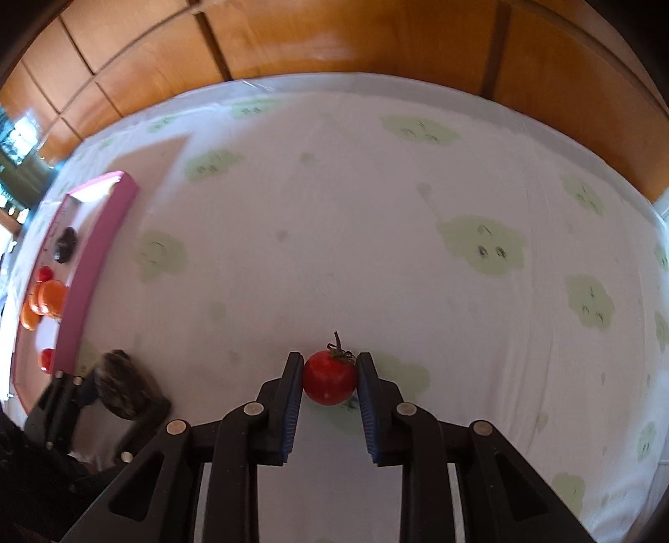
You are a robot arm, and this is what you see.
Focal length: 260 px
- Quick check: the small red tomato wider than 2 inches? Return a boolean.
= false
